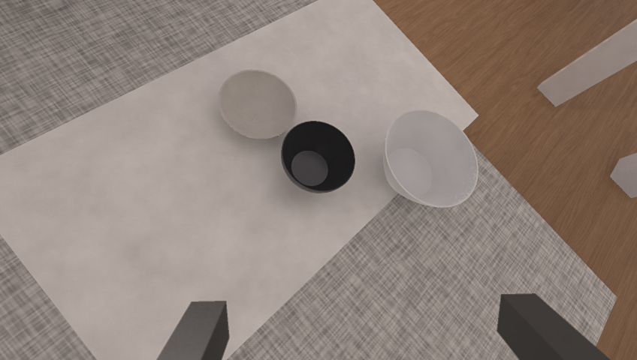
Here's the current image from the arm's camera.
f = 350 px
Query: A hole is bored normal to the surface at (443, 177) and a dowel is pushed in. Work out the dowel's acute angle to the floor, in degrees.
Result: 29
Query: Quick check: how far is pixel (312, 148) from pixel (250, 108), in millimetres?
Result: 103
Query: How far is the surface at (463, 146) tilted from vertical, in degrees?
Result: 21
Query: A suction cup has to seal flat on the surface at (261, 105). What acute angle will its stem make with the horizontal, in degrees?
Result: 90
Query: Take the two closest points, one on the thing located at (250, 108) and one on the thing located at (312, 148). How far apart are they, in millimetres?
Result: 12
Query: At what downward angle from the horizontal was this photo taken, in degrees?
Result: 64
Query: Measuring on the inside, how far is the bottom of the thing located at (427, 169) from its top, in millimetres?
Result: 62
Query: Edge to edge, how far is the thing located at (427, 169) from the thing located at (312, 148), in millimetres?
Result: 39
